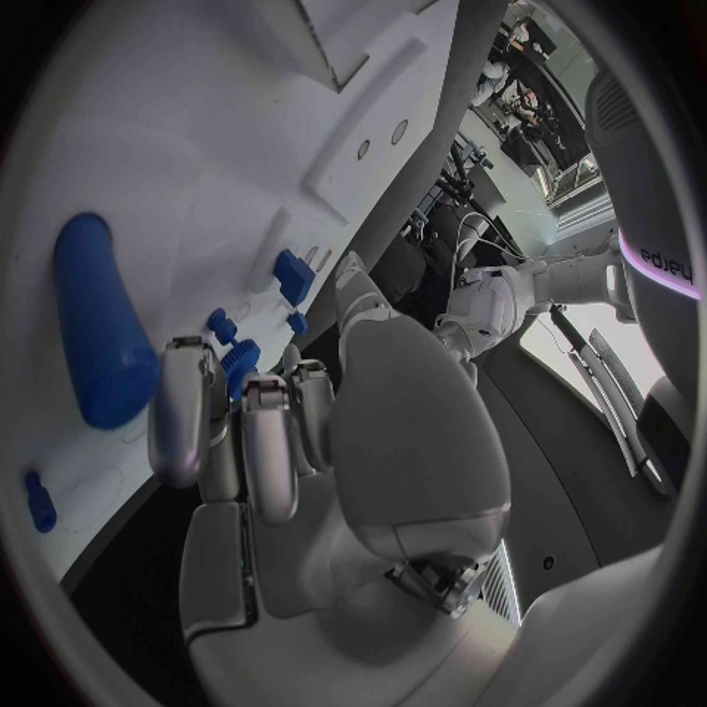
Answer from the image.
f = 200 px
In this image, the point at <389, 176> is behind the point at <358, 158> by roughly 2.9 in.
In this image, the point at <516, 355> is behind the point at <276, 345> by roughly 64.1 in.
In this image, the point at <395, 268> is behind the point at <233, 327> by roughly 45.8 in.
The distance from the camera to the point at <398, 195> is 12.5 in.
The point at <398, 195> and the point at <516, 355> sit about 99.5 in from each other.
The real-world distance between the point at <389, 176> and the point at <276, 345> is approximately 9.1 in.
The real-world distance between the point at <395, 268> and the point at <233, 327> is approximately 51.4 in.
